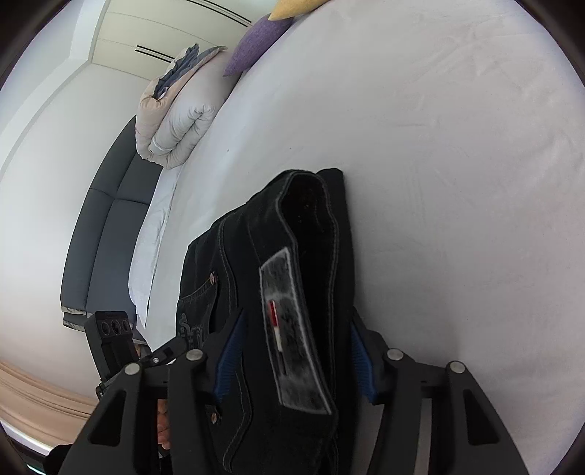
Q1. From the camera, how far is the point at column 413, row 143 (cm)? A rough figure will do. Digits only.
A1. 10

Q2. Compute the depth of the point at column 365, row 405 in camera coordinates. (in cm) A rough figure will do. Digits only.
A2. 9

Q3. what is distance between the point at column 130, row 162 and the point at column 413, row 143
(in cm) A rough figure will do. Digits only.
A3. 195

Q4. Depth reading at the point at column 130, row 162 (cm)? A rough figure will do. Digits only.
A4. 135

Q5. Depth of the point at column 374, row 203 from the viewer (cm)? A rough figure will do. Digits only.
A5. 12

Q6. How far is the point at column 167, row 205 from where the picture was taken (cm)? A rough figure will do. Digits only.
A6. 109

Q7. If you measured straight from the point at column 365, row 405 to the point at column 367, row 247 with a ruler, what would you get (cm)? A rough figure will do. Digits only.
A7. 8

